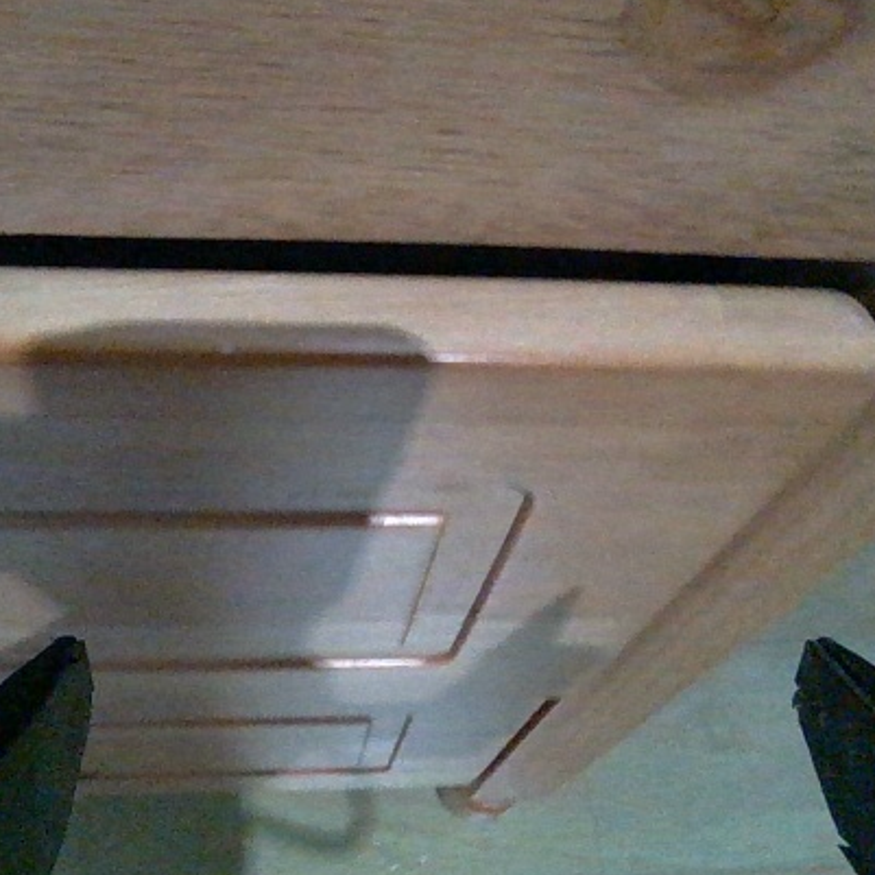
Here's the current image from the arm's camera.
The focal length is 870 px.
[INFO] distance, fingertips to the drawer at (581, 97): 6.3 cm
